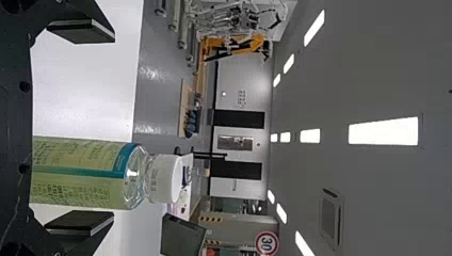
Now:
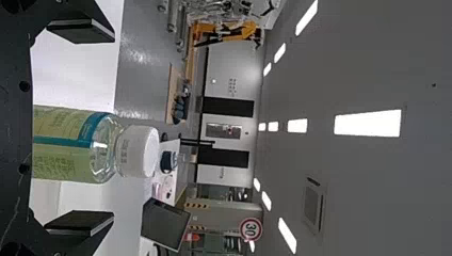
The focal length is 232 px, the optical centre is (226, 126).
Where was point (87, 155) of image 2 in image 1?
[122, 185]
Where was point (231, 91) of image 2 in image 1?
[241, 103]
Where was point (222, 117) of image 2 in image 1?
[233, 129]
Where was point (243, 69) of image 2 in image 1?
[253, 81]
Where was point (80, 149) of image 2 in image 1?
[115, 180]
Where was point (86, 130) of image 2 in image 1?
[120, 161]
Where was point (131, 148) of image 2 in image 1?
[160, 177]
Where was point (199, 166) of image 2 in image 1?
[212, 179]
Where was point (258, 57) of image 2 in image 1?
[267, 68]
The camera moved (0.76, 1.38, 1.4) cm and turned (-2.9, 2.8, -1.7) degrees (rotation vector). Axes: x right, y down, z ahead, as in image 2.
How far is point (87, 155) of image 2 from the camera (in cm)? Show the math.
In image 1: (122, 185)
Lens distortion: small
With the camera's turn undone = (122, 185) rotated by (2.9, -2.8, 1.7) degrees = (108, 171)
Disparity in x = 108 - 87 = 21 px
Pixels from centre = 108 - 226 = -118 px
Depth = (focal length * move right - pixels from centre * move ahead) / disparity = (232 * 0.76 - (-118) * 1.4) / 21 = (176.32 - (-165.2)) / 21 = 341.52 / 21 = 16.3 cm
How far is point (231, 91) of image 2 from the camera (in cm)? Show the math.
In image 1: (241, 103)
Lens distortion: small
With the camera's turn undone = (241, 103) rotated by (2.9, -2.8, 1.7) degrees = (231, 91)
Disparity in x = 231 - 231 = 0 px, too small to triangulate
Depth by eye ≈ 825.7 cm
